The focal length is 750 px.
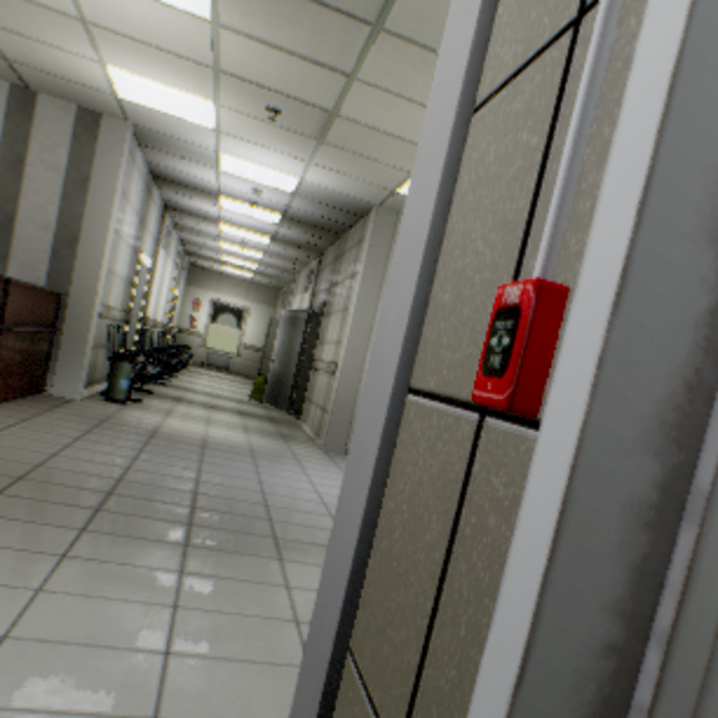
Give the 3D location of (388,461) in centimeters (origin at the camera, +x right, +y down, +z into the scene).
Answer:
(6, 19, 139)

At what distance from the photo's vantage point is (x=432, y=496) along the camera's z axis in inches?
43.3

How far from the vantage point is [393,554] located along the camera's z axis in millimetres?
1236

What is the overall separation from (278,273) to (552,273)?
71.8ft

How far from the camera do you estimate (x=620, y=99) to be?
2.62 ft

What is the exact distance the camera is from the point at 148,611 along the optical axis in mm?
3062

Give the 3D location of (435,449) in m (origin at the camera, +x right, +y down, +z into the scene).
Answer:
(0.12, 0.14, 1.14)

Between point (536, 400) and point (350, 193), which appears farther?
point (350, 193)

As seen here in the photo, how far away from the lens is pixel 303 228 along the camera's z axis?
13810 mm

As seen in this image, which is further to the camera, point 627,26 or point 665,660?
point 627,26

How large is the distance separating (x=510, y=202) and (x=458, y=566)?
20.1 inches

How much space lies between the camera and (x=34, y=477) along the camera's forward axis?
16.7 ft

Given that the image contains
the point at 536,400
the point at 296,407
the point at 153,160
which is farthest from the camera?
the point at 296,407

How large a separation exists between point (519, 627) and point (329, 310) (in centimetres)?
1241

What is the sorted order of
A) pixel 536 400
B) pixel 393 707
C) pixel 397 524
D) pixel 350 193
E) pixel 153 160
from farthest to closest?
pixel 153 160 > pixel 350 193 > pixel 397 524 > pixel 393 707 > pixel 536 400

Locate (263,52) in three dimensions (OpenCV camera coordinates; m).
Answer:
(-0.64, -2.24, 6.37)

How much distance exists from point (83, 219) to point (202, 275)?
1807cm

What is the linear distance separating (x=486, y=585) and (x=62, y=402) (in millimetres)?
9096

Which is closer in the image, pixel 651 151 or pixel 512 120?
pixel 651 151

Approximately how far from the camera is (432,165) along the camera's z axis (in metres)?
1.49

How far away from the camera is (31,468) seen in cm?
535

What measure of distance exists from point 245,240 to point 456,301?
1655 centimetres

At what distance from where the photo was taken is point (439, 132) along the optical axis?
150 centimetres
